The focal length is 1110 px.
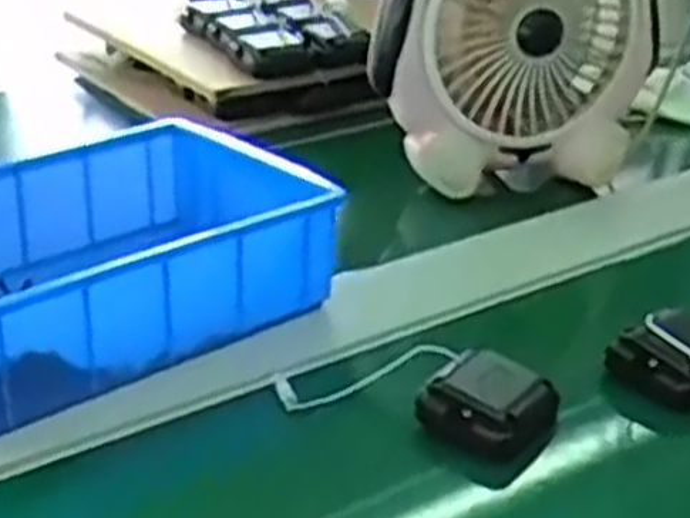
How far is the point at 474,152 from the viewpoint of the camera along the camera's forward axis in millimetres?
947

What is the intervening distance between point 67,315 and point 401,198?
454 mm

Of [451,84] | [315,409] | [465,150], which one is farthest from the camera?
[451,84]

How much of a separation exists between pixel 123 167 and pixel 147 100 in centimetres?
34.9

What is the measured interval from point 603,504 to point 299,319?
1.571ft

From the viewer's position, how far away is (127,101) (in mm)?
1197

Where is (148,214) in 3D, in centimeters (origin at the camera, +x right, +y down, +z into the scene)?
(-15.8, -3.6, 88.5)

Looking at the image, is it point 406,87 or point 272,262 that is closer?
point 272,262

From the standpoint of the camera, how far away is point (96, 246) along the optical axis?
83.0 centimetres

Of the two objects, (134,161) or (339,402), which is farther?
(134,161)

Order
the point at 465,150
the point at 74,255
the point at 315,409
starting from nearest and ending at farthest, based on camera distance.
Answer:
the point at 315,409
the point at 74,255
the point at 465,150

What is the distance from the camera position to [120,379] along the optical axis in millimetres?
676

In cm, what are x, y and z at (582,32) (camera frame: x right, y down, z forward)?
(22.4, -21.5, 106.3)

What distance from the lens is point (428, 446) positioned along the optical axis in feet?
2.139

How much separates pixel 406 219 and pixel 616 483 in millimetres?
330

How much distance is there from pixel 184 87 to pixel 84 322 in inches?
20.88

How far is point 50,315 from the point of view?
2.036 feet

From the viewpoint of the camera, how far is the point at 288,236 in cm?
72.4

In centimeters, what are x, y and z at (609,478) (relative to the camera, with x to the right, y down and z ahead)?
(25.6, 21.3, 109.6)

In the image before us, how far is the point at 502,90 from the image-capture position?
964 mm

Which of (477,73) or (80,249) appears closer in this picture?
(80,249)

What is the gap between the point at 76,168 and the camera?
82.3 centimetres

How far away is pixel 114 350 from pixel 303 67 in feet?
1.625
